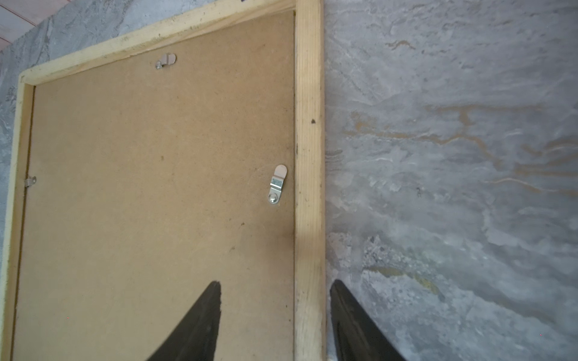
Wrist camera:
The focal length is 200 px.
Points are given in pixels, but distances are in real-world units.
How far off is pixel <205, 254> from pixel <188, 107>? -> Just about 4.2 inches.
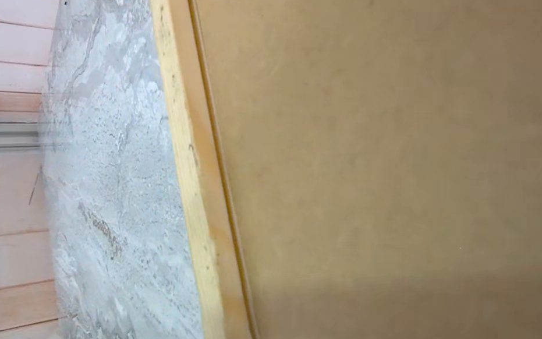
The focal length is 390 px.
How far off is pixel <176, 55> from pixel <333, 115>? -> Just about 2.4 inches.
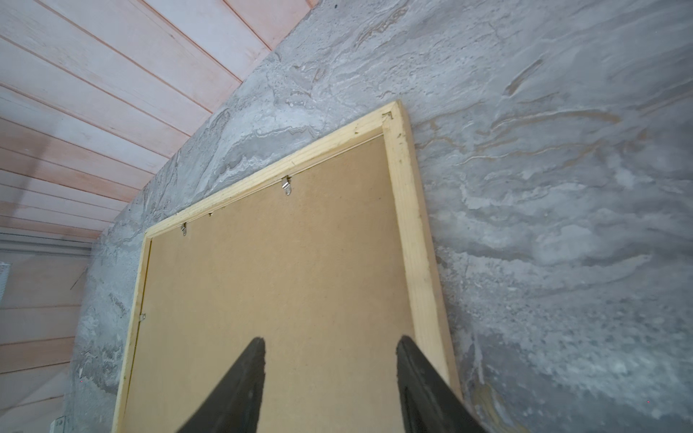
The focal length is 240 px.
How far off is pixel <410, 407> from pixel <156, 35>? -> Just about 16.2 inches.
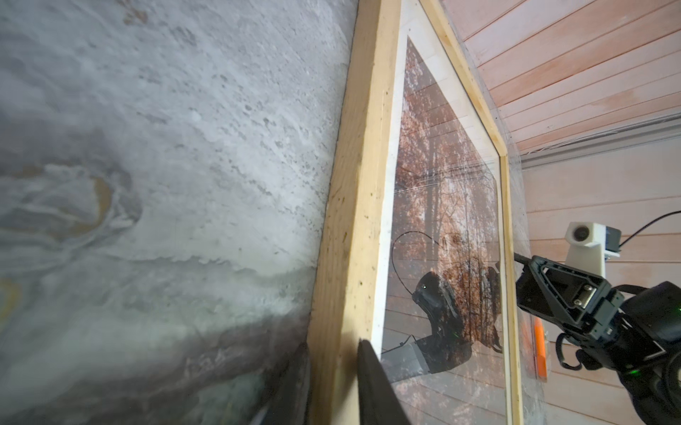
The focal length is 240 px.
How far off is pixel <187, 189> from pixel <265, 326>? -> Just about 2.1 inches.
